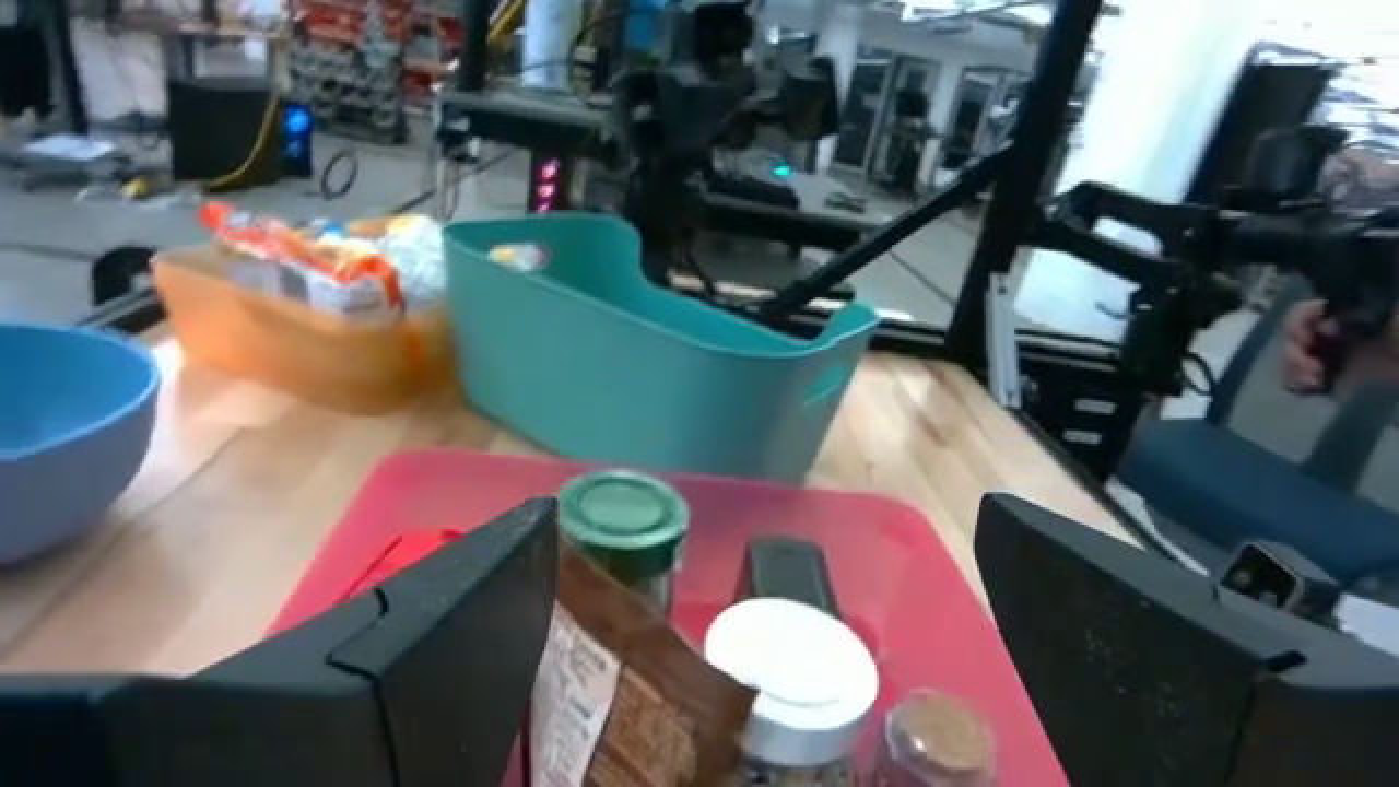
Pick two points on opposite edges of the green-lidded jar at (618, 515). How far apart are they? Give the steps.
True span ≈ 4.4 cm
Edges: (569, 482), (679, 557)
Span in the image = sqrt((679 - 569)^2 + (557 - 482)^2) = 133 px
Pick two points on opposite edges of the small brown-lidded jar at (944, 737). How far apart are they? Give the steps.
True span ≈ 3.6 cm
Edges: (882, 737), (993, 737)
Span in the image = 993 - 882 = 111 px
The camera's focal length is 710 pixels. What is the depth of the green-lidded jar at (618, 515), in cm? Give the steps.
Distance = focal length * true span / span in the image = 710 * 4.4 / 133 = 23.5 cm
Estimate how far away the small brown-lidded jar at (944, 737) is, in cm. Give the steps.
Distance = focal length * true span / span in the image = 710 * 3.6 / 111 = 23.0 cm
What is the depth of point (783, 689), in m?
0.169
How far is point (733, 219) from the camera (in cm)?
121.3
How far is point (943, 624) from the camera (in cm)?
31.0
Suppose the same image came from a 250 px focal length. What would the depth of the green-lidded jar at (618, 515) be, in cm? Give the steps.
Distance = focal length * true span / span in the image = 250 * 4.4 / 133 = 8.3 cm
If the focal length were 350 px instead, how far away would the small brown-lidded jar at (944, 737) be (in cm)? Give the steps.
Distance = focal length * true span / span in the image = 350 * 3.6 / 111 = 11.4 cm
